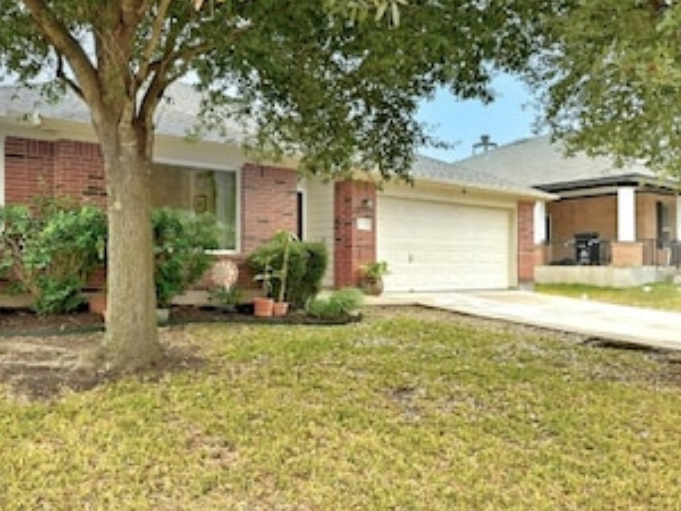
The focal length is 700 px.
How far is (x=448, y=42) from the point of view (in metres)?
5.28

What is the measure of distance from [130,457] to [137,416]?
2.22ft

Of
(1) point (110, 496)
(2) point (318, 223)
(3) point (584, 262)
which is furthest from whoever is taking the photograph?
(3) point (584, 262)

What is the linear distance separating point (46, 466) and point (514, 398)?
3.44 m

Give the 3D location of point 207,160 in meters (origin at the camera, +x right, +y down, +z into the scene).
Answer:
(-2.28, -1.62, 12.09)

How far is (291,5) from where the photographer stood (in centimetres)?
525

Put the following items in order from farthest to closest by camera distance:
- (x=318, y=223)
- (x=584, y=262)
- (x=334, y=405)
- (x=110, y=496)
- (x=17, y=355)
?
(x=584, y=262)
(x=318, y=223)
(x=17, y=355)
(x=334, y=405)
(x=110, y=496)

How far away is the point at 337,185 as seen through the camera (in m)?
14.0

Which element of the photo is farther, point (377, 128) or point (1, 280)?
point (1, 280)

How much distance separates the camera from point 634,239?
1967 centimetres

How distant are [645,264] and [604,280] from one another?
1.58 metres

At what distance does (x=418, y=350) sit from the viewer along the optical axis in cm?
730

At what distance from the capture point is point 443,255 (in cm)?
1593

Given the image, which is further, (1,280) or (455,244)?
(455,244)

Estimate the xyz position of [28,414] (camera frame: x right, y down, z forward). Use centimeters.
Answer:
(-206, 105, 458)

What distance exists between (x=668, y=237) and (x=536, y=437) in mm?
19661

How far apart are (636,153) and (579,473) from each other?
4362 millimetres

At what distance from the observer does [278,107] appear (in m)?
7.34

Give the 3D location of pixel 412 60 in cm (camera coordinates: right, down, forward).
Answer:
(56, -154, 563)

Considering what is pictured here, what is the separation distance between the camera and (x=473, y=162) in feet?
84.6

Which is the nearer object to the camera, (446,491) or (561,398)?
(446,491)

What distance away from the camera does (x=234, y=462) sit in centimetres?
396

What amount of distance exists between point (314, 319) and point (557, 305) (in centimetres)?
588
